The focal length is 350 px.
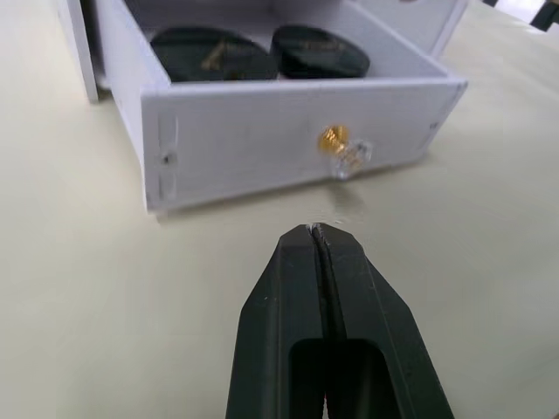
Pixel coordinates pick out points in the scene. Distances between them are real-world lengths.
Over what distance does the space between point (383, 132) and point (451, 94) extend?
4.2cm

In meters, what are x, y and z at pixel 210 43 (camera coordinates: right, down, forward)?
(-0.032, -0.076, 0.158)

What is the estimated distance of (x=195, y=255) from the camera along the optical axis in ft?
0.435

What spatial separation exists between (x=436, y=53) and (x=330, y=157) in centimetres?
21.2

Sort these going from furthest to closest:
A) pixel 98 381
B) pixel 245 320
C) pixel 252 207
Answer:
pixel 252 207 → pixel 98 381 → pixel 245 320

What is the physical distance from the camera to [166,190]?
0.428 ft

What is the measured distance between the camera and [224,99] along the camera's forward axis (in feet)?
0.366

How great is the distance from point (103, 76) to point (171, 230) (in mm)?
100

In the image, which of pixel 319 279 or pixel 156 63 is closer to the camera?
pixel 319 279

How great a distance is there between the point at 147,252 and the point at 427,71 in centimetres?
16.4

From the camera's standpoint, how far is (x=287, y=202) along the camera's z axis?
0.541ft

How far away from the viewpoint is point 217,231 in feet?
0.468

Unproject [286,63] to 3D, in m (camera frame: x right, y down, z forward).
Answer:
(0.003, -0.071, 0.169)

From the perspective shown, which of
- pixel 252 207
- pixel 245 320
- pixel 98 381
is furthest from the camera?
pixel 252 207

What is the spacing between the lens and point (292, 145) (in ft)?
0.460

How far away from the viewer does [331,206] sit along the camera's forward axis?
0.170m

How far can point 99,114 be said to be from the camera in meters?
0.182

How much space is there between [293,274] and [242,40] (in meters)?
0.134

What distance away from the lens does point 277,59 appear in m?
0.168

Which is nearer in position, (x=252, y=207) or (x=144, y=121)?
(x=144, y=121)

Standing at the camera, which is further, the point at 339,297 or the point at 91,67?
the point at 91,67

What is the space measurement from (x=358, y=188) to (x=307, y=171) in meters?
0.038

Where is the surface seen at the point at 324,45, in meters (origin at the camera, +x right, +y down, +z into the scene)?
(0.024, -0.086, 0.183)
